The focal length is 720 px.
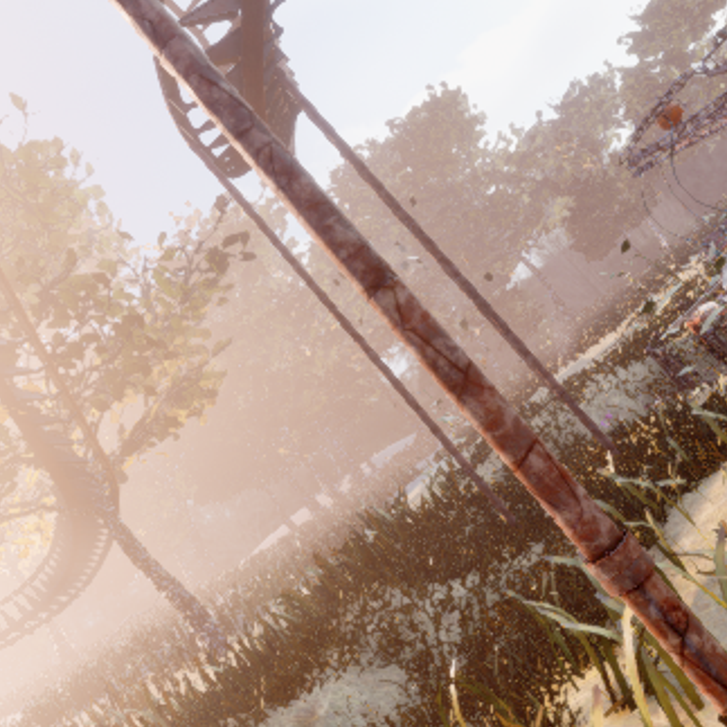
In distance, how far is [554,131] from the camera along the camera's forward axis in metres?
74.5

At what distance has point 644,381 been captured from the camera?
54.0ft

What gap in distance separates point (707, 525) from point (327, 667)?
5.22 m

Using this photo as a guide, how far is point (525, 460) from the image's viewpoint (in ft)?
8.61

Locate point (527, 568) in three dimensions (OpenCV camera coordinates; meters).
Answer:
(2.54, 3.17, 11.16)

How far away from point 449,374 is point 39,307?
1849 centimetres

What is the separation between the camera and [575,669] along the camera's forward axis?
23.0ft

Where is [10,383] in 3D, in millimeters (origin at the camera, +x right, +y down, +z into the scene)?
(-9649, 560, 19691)

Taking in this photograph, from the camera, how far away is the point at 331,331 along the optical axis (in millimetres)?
75867

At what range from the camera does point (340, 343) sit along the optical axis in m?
77.0

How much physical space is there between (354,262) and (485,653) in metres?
7.47

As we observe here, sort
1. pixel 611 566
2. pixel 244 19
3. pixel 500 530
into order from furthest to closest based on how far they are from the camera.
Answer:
pixel 500 530
pixel 244 19
pixel 611 566

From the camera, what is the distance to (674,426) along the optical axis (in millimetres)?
11020

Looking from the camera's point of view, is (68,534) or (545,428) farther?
(68,534)

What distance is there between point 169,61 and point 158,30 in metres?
0.13

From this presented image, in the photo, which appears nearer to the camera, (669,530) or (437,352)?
(437,352)

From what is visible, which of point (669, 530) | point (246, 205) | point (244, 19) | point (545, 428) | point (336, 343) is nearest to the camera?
point (669, 530)

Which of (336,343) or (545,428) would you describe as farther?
(336,343)

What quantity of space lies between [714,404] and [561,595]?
383 cm

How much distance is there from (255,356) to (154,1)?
6839cm

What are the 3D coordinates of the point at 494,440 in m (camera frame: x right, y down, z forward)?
(0.48, 0.28, 2.66)

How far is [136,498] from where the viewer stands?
65839mm

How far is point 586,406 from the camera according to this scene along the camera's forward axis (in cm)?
1734
